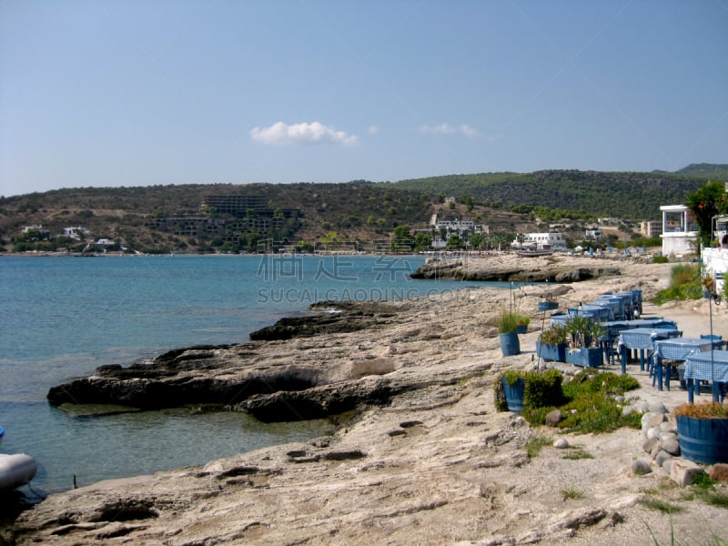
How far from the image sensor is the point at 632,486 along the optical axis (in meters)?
6.15

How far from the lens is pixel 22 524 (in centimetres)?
730

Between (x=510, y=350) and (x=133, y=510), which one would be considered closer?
(x=133, y=510)

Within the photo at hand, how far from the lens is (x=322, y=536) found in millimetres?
5887

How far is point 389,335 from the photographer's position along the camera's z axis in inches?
773

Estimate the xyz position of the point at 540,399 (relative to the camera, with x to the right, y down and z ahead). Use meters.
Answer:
(2.39, 1.70, 9.05)

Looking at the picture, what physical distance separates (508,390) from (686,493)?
375 centimetres

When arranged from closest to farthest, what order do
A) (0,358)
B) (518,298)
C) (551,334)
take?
(551,334)
(0,358)
(518,298)

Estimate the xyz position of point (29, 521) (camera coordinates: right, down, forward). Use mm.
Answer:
(-3658, 2722, 7328)

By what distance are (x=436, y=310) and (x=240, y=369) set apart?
13806mm

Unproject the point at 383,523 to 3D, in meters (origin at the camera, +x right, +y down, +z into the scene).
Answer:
(0.18, 2.25, 6.02)

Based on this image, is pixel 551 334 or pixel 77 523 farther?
pixel 551 334

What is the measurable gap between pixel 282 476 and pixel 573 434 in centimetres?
351

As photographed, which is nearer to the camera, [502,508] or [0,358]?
[502,508]

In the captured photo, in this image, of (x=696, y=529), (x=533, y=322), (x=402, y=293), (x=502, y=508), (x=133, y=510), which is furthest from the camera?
(x=402, y=293)

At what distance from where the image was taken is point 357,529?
19.6ft

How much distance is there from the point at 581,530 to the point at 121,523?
4.49m

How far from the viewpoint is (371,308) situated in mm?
32344

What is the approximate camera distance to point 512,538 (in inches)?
211

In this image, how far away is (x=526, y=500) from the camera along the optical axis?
6.25 metres

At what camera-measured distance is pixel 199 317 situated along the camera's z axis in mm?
34219

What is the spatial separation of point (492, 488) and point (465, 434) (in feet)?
7.10

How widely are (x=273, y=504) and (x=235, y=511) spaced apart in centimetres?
39
